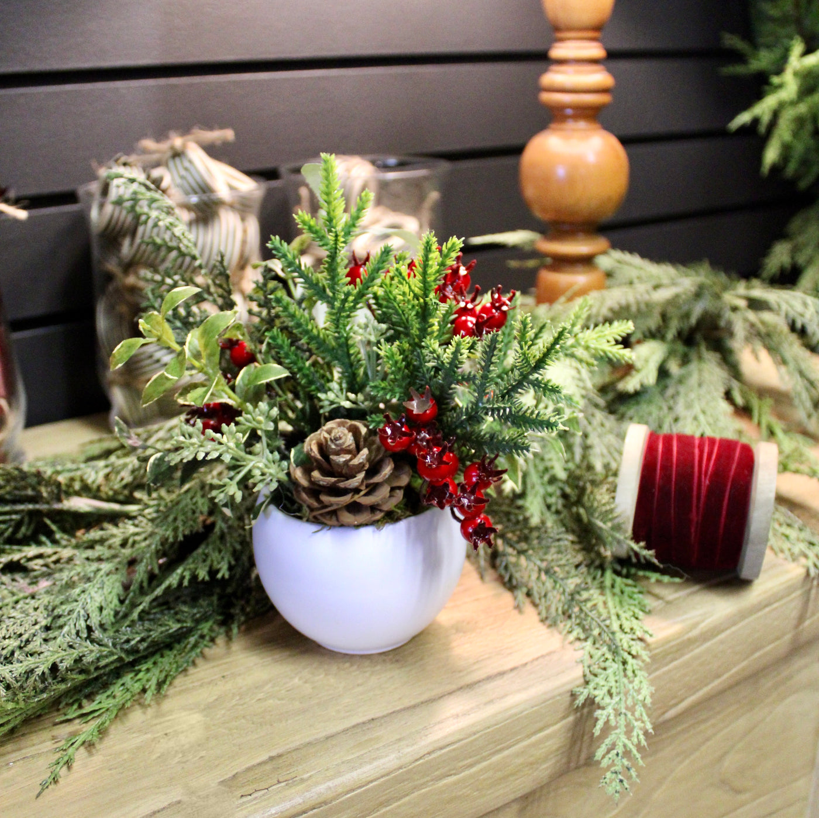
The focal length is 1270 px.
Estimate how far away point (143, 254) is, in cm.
75.9
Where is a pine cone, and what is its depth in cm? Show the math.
Location: (348, 476)
Edge pixels: (291, 463), (403, 492)
Size in the image = sqrt((403 - 291)^2 + (492 - 463)^2) = 116 px
Real size ≈ 5.0 cm
Depth = focal length * real size / size in the image = 1270 * 5.0 / 116 = 54.7 cm
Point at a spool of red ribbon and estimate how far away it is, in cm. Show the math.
Location: (698, 499)
Edge pixels: (622, 462), (769, 531)
Size in the image = sqrt((769 - 622)^2 + (531 - 462)^2) = 162 px
Real size ≈ 8.2 cm
Depth = focal length * real size / size in the image = 1270 * 8.2 / 162 = 64.3 cm
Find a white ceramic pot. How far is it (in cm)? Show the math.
Location: (360, 576)
Edge pixels: (260, 575), (460, 576)
Size in the image = sqrt((460 - 260)^2 + (576 - 575)^2) = 200 px
Real size ≈ 9.0 cm
Depth = focal length * real size / size in the image = 1270 * 9.0 / 200 = 57.1 cm
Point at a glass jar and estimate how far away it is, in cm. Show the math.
Location: (137, 255)
Edge pixels: (112, 420), (237, 174)
Size in the image = sqrt((237 - 112)^2 + (420 - 174)^2) = 276 px
Real size ≈ 16.8 cm
Depth = focal length * real size / size in the image = 1270 * 16.8 / 276 = 77.3 cm
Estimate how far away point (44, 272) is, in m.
0.82
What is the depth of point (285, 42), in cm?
85.8
